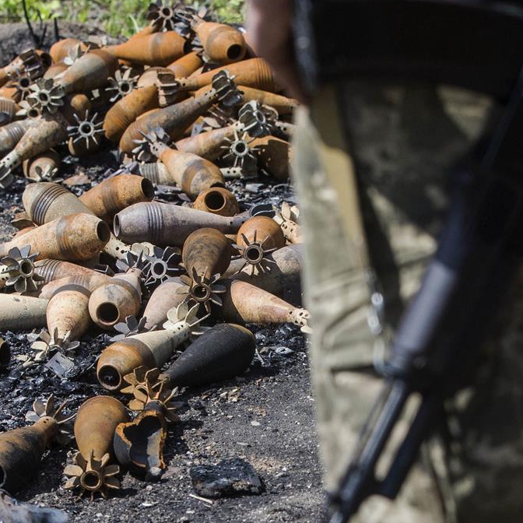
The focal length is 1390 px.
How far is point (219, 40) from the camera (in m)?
6.67
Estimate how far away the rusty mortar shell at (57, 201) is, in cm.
562.9
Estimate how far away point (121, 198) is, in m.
5.56
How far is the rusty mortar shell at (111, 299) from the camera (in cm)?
475.0
